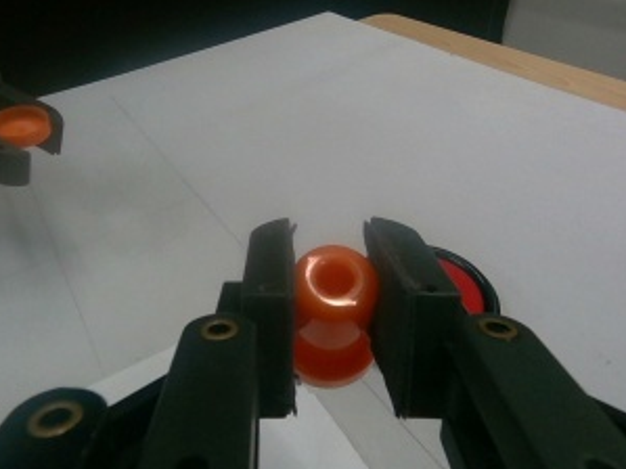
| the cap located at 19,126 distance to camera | 212 millimetres |
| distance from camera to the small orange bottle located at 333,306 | 89 millimetres |
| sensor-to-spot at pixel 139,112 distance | 394 millimetres |
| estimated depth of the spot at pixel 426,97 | 383 millimetres |
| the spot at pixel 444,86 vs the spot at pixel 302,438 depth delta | 219 millimetres |
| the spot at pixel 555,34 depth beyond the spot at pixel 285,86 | 1070 millimetres |
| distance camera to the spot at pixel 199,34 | 691 millimetres |
